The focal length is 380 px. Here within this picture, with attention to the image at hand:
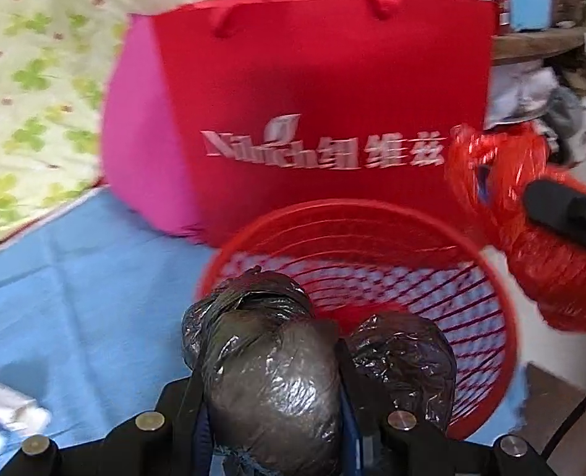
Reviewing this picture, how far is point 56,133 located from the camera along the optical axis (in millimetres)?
807

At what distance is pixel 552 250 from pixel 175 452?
13.5cm

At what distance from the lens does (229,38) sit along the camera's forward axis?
11.83 inches

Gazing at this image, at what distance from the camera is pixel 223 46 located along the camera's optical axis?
1.012 ft

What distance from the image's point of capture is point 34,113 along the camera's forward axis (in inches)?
30.83

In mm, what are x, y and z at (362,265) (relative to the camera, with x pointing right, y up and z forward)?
(71, -28, 382)

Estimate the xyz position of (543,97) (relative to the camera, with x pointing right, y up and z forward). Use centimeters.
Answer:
(87.5, 49.1, 103.8)

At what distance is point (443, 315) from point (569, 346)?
534 millimetres

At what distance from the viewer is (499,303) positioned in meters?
0.264

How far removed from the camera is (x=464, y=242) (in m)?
0.309

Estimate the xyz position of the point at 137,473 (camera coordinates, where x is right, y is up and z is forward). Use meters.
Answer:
(-0.029, -0.045, 0.058)

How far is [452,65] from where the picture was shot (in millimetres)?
292

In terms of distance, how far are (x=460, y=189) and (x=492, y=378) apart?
0.503 ft

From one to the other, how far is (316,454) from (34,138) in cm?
100.9

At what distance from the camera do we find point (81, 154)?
2.727ft

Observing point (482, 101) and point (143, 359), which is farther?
point (143, 359)

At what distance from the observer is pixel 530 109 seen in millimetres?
1062

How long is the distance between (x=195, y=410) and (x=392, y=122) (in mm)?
313

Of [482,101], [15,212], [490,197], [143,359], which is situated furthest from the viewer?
[15,212]

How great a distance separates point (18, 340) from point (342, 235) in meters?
0.463

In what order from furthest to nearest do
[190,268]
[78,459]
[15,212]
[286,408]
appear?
1. [15,212]
2. [190,268]
3. [286,408]
4. [78,459]

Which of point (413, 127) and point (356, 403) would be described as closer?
point (356, 403)

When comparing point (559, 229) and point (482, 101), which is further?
point (482, 101)
